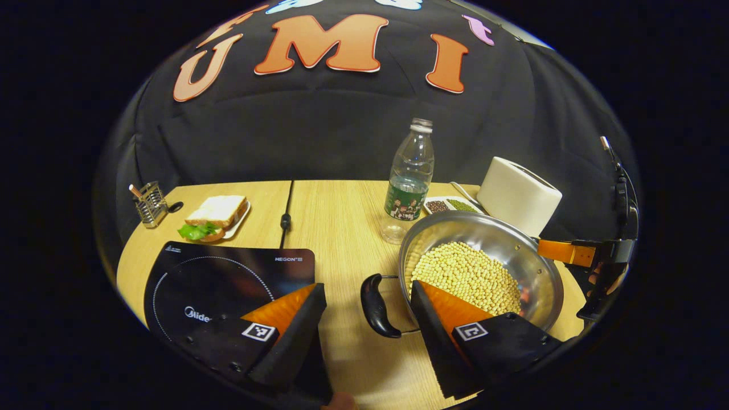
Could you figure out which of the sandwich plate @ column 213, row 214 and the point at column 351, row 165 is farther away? The point at column 351, row 165.
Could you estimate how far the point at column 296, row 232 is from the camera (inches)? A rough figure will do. 12 inches.
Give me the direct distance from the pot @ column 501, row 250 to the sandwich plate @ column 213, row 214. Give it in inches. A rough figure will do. 21 inches.
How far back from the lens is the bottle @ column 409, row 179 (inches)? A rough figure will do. 10 inches.
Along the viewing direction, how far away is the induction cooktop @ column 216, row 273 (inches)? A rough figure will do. 6 inches.
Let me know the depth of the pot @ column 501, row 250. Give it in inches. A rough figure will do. 10 inches.
